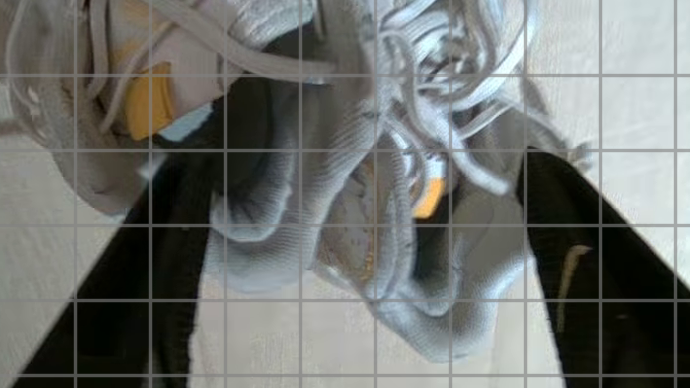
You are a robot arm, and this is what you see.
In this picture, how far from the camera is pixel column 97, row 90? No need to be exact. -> Approx. 17 cm
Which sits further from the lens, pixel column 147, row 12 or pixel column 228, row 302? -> Pixel column 228, row 302
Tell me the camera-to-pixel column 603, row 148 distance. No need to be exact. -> Approx. 40 cm
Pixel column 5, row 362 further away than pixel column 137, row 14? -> Yes
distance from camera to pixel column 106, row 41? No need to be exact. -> Approx. 16 cm
